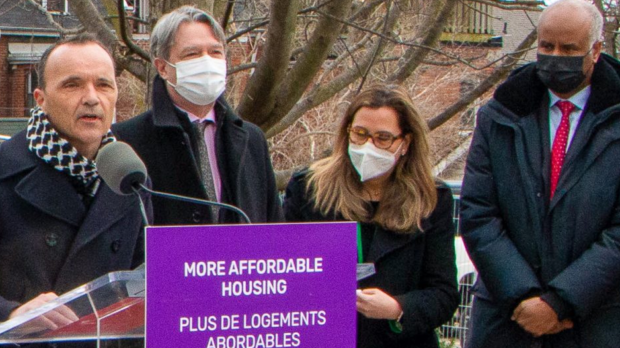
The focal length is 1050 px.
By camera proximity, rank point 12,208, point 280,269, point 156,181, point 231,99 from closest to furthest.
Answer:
point 280,269 < point 12,208 < point 156,181 < point 231,99

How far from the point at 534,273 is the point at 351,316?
143 cm

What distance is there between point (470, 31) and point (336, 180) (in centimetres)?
1520

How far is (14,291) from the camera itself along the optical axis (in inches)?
121

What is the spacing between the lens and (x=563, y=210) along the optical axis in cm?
393

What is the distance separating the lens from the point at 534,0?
270 inches

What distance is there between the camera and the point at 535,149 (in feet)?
13.2

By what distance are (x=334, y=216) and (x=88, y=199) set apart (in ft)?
3.67

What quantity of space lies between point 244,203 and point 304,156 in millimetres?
16463

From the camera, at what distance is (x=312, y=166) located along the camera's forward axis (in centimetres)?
434

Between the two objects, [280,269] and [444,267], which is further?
[444,267]

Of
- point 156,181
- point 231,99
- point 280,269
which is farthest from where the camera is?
point 231,99

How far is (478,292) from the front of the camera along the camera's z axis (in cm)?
418

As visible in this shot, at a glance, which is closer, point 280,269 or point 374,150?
point 280,269

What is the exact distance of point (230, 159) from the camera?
385 centimetres

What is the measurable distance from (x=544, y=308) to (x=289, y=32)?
2.43 m

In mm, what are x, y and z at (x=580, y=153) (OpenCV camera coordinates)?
(1020, -77, 3956)

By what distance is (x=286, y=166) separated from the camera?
2045 centimetres

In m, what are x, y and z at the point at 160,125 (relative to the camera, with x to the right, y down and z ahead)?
(-0.53, -0.17, 3.76)

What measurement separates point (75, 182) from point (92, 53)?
1.34 feet

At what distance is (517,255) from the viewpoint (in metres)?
3.94

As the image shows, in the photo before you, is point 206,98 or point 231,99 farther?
point 231,99

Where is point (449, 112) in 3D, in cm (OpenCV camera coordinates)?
(91, -40, 682)
